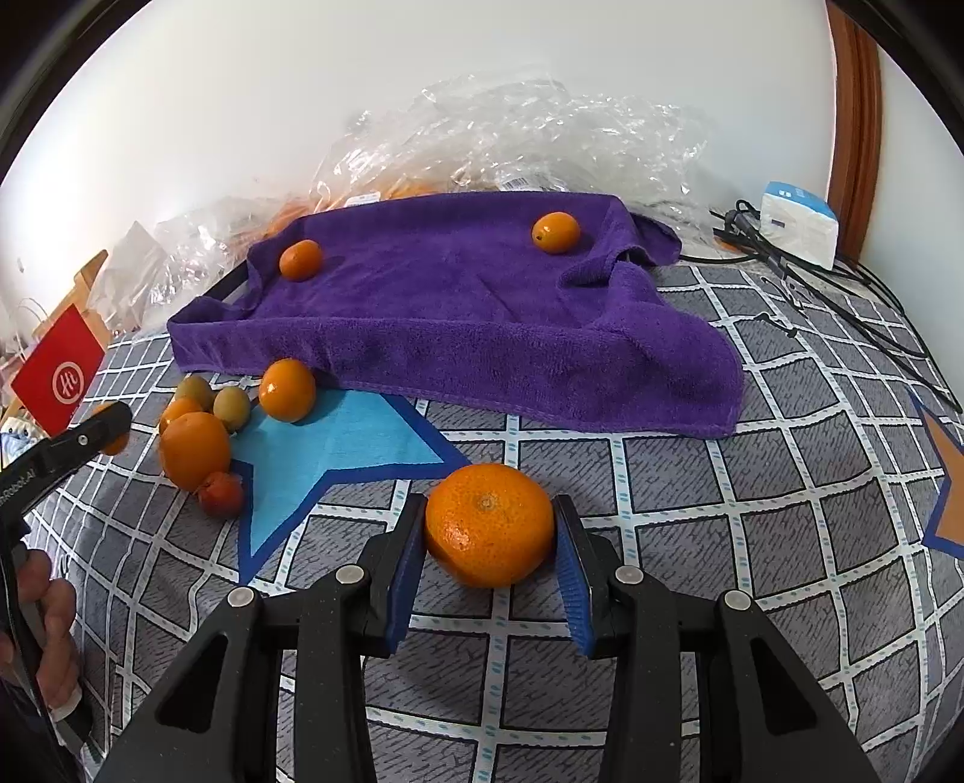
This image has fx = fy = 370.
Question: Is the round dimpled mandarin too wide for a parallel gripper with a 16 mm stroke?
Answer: Yes

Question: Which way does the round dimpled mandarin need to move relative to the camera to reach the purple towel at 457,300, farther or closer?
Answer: farther

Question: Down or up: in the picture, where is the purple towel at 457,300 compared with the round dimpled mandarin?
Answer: up

